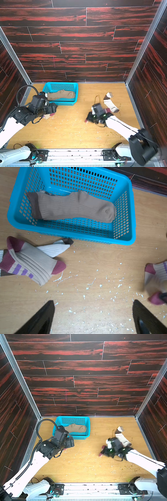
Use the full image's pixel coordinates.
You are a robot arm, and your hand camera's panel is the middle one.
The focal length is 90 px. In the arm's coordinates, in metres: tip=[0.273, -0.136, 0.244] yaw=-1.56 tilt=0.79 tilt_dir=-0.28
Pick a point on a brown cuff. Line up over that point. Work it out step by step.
Brown cuff: at (35, 206)
Where the gripper would land: (70, 287)
Offset right in the image: about -0.121 m
Offset up in the image: about 0.220 m
Image right, in the arm's axes = (cos(yaw), sin(yaw)) = (cos(-1.56), sin(-1.56)) = (0.011, -1.000)
Image up, in the arm's axes = (-sin(yaw), cos(yaw)) = (1.000, 0.011)
Move = offset right * image right + offset up * image up = -0.121 * (0.011, -1.000) + 0.220 * (1.000, 0.011) = (0.219, 0.123) m
New position = tip + move = (0.273, -0.136) + (0.219, 0.123) = (0.492, -0.013) m
Distance to move = sqrt(0.219^2 + 0.123^2) = 0.251 m
Lined up to begin with (within 0.02 m)? 0.251 >= 0.02, so no
